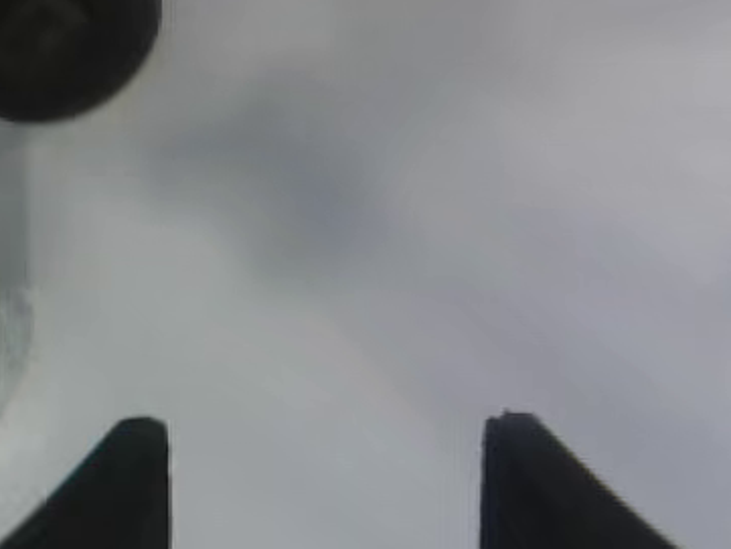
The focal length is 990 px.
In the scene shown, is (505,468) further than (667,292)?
No

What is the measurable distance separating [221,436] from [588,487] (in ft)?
0.675

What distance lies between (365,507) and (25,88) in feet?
0.547

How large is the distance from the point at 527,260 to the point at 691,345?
5.1cm

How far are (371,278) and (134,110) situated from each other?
0.329ft

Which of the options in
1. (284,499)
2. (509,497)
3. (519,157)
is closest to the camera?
(509,497)

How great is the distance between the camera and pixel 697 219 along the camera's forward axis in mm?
304

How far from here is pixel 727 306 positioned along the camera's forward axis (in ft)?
0.969

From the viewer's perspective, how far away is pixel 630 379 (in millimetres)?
291

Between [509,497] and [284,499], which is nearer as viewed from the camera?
[509,497]

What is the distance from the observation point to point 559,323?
297mm

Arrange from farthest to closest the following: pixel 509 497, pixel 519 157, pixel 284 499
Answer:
pixel 519 157 > pixel 284 499 > pixel 509 497

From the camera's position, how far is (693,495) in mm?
280

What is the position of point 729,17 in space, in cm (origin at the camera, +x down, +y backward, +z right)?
(-8.2, -32.4, 11.6)

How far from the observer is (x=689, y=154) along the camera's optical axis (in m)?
0.310

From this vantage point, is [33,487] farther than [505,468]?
Yes

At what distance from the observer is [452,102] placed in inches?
12.65

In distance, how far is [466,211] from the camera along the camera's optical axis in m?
0.310

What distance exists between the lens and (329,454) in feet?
0.951

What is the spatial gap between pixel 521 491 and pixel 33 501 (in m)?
0.227

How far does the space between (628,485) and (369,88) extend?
14.4cm

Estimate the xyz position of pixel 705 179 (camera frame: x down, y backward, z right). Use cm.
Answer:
(-2.9, -30.8, 10.2)

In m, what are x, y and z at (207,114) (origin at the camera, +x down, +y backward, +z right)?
(-0.053, -0.327, -0.053)
